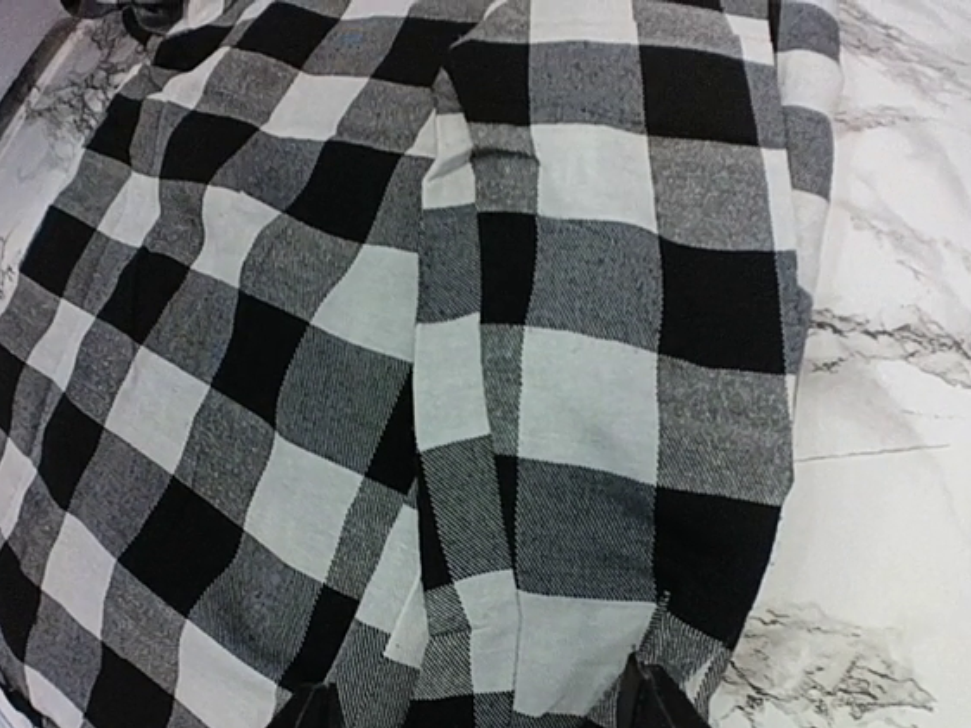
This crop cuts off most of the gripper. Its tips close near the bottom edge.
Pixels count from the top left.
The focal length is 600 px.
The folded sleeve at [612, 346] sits 10.9 centimetres from the gripper's fingertips.
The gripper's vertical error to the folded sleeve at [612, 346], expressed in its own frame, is 3.1 centimetres up.
